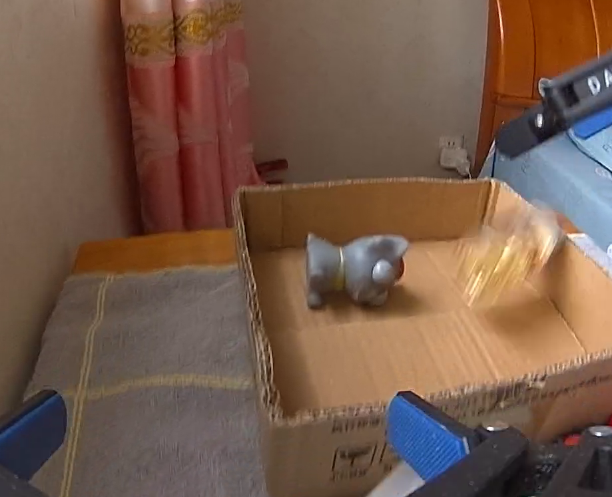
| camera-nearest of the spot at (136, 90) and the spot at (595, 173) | the spot at (136, 90) |
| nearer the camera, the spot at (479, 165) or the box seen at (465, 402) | the box seen at (465, 402) |
